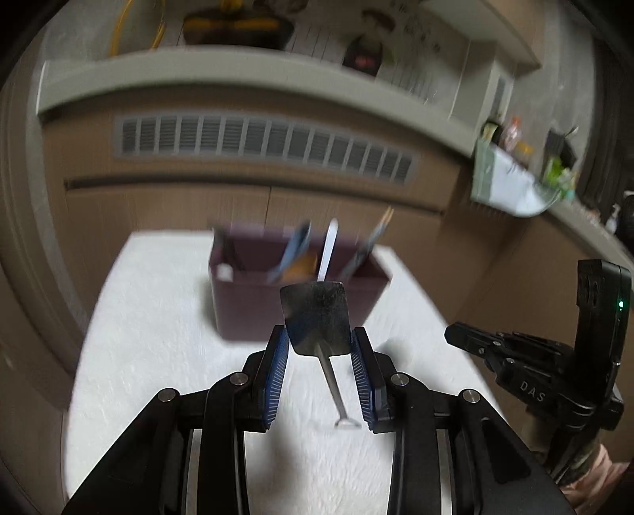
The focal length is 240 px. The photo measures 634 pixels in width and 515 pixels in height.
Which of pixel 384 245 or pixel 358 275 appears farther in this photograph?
pixel 384 245

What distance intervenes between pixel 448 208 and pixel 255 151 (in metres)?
0.483

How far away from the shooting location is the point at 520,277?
66.2 cm

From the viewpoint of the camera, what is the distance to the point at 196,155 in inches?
13.19

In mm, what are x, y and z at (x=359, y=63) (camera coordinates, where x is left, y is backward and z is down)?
(-169, -712, -821)

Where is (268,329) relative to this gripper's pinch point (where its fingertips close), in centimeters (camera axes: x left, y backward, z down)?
(5.3, -12.3, 3.1)

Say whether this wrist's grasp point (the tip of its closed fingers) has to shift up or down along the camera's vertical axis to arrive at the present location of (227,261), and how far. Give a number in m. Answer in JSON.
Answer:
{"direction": "up", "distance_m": 0.042}

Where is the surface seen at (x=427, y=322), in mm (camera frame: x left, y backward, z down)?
(-189, -383, 94)

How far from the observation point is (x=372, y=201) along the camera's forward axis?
49.4 cm

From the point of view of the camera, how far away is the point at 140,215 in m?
0.359

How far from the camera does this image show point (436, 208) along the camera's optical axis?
0.549 meters

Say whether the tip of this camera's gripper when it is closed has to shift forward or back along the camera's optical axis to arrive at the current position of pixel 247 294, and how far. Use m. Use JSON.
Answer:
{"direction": "forward", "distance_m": 0.084}

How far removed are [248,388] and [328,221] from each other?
1.444ft

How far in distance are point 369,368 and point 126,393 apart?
0.836 ft

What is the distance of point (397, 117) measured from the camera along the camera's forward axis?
0.359 meters

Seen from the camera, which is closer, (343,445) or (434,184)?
(343,445)

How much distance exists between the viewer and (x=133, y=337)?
0.226 m

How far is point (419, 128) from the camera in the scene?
0.380 m

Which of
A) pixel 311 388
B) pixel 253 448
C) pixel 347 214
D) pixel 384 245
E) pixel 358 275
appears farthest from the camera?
pixel 384 245

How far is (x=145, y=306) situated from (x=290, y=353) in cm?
20.6

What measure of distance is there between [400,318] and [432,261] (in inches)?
14.29

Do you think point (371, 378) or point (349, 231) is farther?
point (349, 231)

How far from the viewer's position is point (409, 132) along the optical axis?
0.407 metres

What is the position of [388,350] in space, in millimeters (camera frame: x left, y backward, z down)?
(-99, -319, 115)

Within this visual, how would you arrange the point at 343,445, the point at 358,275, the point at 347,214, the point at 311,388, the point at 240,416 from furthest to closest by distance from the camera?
1. the point at 347,214
2. the point at 358,275
3. the point at 311,388
4. the point at 343,445
5. the point at 240,416

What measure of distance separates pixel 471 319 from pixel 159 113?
1.192 meters

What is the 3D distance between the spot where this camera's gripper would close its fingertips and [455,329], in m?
0.126
